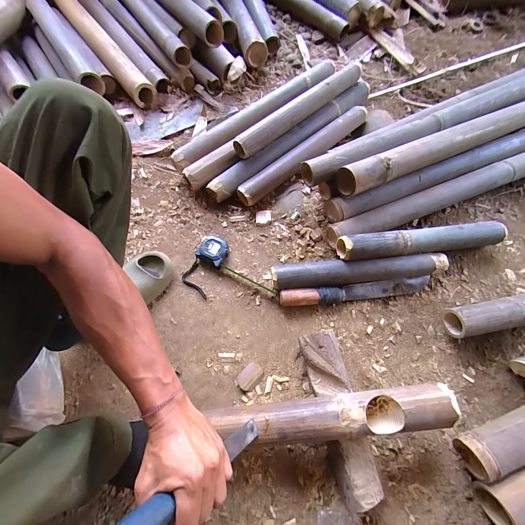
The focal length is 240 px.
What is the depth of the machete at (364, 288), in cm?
54.3
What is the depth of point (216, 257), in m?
0.544
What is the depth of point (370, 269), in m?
0.526
